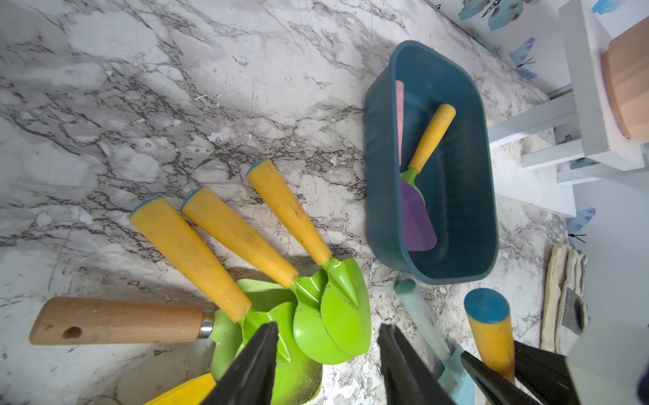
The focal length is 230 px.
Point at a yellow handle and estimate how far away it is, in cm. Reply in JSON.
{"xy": [267, 180], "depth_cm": 19.4}
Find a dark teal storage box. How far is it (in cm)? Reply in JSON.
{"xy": [454, 180], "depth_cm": 32.0}
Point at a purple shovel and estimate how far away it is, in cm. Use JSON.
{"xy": [420, 237], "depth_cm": 26.9}
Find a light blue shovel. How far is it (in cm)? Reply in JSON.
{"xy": [456, 381], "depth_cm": 28.2}
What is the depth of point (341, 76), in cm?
27.9
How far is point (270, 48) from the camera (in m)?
0.239
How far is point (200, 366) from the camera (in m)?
0.177
